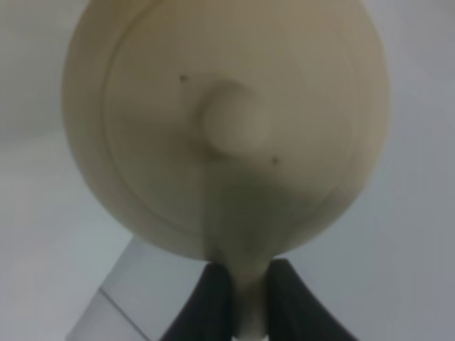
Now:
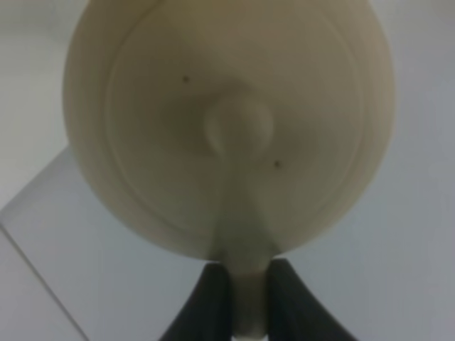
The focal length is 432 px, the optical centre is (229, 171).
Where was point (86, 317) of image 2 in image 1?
out of view
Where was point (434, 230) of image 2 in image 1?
out of view
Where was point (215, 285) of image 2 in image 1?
on the gripper
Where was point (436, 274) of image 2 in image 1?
out of view
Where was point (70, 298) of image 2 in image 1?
out of view
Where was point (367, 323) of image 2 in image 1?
out of view
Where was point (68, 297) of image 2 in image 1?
out of view
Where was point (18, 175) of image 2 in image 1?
[109, 245]
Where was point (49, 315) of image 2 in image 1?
out of view
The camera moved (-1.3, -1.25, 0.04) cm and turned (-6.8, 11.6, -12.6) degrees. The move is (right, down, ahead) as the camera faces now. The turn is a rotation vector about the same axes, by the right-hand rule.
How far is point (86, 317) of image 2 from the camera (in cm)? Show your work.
Match in image 1: out of view, so can't triangulate
Depth by eye: about 34.9 cm
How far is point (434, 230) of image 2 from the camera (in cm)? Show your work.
Match in image 1: out of view, so can't triangulate
Depth by eye: about 28.0 cm
